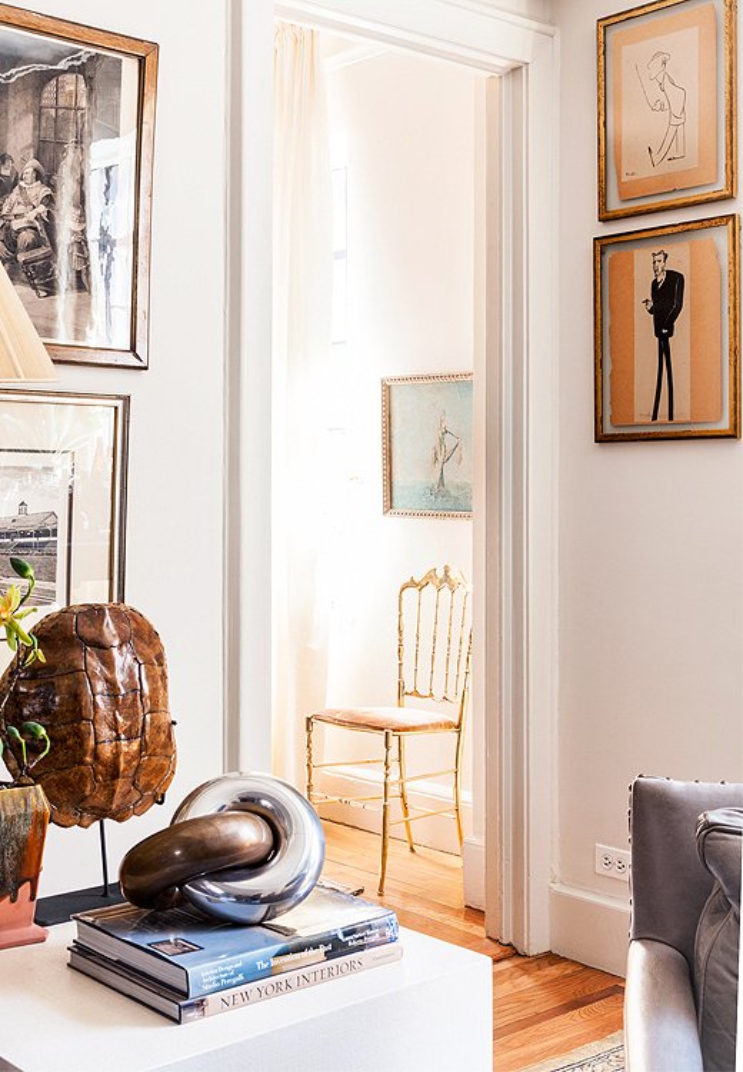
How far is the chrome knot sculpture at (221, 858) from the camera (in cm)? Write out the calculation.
Edge pixels: (123, 858), (325, 858)
Physical size ≈ 22.5 cm
Size in pixels = 325 − 123 = 202 px
Focal length ≈ 1270 px
Depth = focal length × physical size ÷ size in pixels = 1270 × 22.5 ÷ 202 = 141.5 cm
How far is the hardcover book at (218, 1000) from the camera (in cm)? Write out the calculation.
Edge pixels: (67, 957), (400, 959)
Physical size ≈ 35.8 cm
Size in pixels = √((400 − 67)² + (959 − 957)²) = 333 px
Depth = focal length × physical size ÷ size in pixels = 1270 × 35.8 ÷ 333 = 136.5 cm
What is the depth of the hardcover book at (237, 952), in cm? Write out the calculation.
Edge pixels: (86, 950), (396, 919)
Physical size ≈ 34.3 cm
Size in pixels = √((396 − 86)² + (950 − 919)²) = 312 px
Depth = focal length × physical size ÷ size in pixels = 1270 × 34.3 ÷ 312 = 139.6 cm
